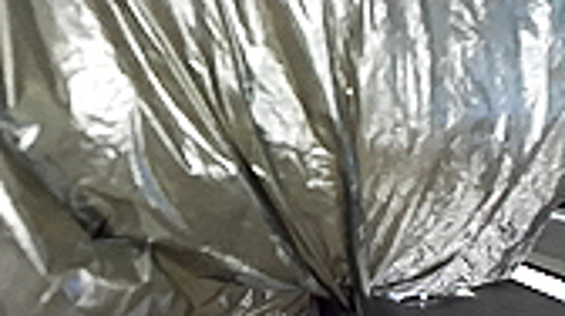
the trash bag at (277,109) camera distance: 12.3 centimetres
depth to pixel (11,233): 13.3 centimetres
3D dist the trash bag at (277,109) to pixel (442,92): 7.1 centimetres
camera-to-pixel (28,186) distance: 13.5 centimetres
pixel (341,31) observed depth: 12.3 centimetres
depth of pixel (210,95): 12.3 centimetres
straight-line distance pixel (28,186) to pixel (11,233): 2.1 centimetres
